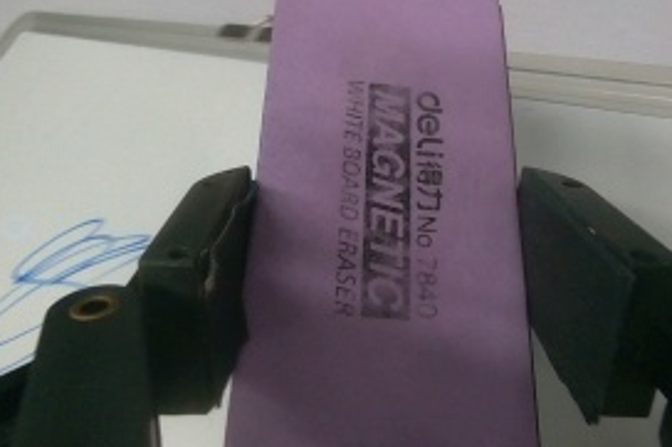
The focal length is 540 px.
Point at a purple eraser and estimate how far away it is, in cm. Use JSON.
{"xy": [384, 391], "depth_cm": 8.3}
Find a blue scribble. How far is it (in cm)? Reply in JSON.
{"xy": [85, 253], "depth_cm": 23.4}
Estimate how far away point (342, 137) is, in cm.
9.8
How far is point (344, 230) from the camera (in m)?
0.092
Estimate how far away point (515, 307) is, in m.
0.088
